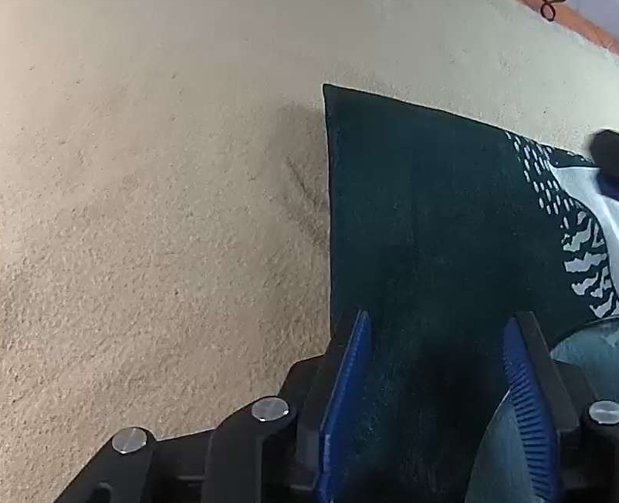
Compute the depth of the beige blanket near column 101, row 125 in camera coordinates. 17.0 centimetres
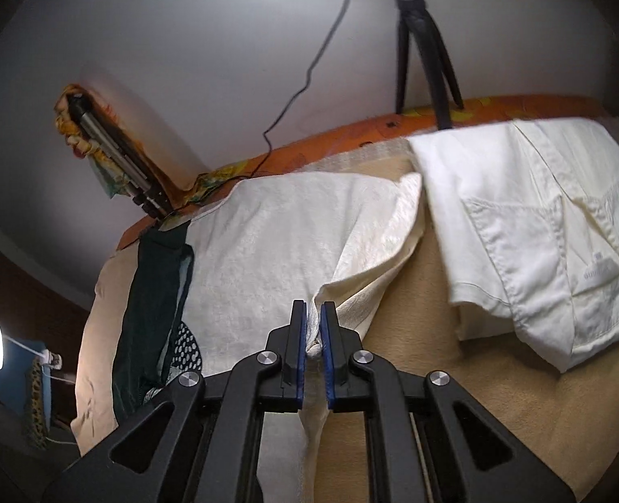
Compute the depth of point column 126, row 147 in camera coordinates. 29.4 centimetres
